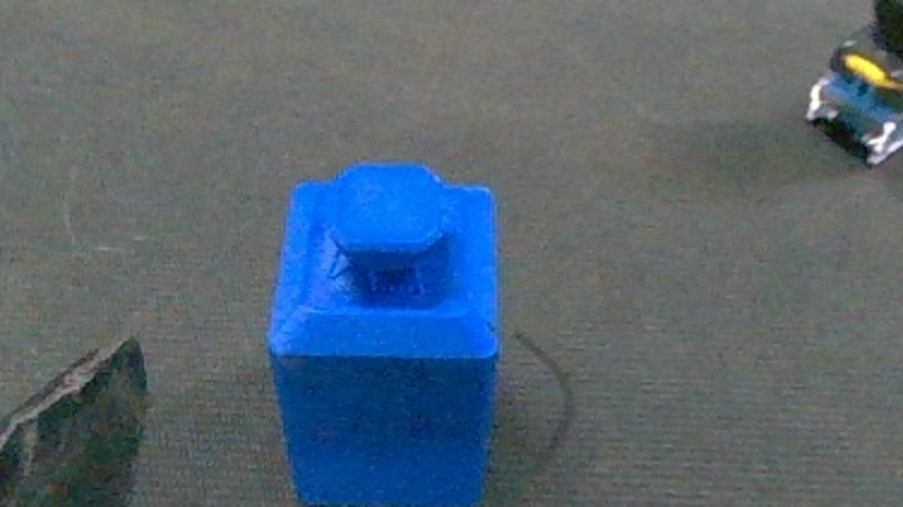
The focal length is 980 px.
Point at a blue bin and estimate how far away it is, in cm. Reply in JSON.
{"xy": [383, 325], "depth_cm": 18.4}
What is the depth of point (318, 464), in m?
0.22
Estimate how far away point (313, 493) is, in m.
0.23
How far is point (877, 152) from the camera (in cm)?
32.1
